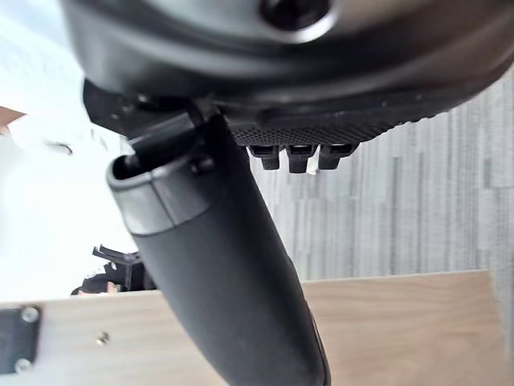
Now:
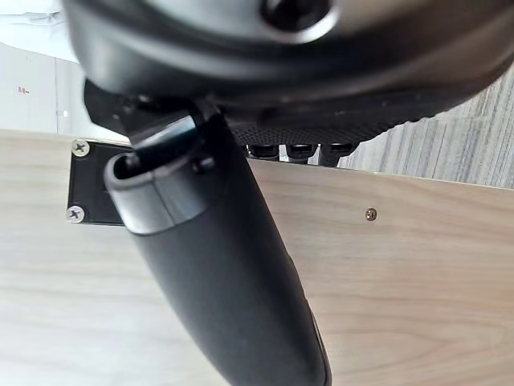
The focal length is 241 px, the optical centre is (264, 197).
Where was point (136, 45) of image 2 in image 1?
on the gripper
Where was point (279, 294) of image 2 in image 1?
on the gripper
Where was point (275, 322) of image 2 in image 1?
on the gripper
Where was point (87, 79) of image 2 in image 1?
on the gripper
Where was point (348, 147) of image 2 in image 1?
on the gripper
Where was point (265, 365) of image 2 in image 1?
on the gripper
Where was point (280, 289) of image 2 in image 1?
on the gripper
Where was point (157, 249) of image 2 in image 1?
on the gripper
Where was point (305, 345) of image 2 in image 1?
on the gripper
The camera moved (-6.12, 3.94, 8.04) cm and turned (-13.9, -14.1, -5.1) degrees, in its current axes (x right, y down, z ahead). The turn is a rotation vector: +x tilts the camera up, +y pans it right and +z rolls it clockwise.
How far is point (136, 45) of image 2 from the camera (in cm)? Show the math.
In image 1: it moves with the camera, so can't triangulate
Depth: about 4.2 cm
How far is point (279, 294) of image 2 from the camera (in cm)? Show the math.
In image 1: it moves with the camera, so can't triangulate
Depth: about 6.1 cm
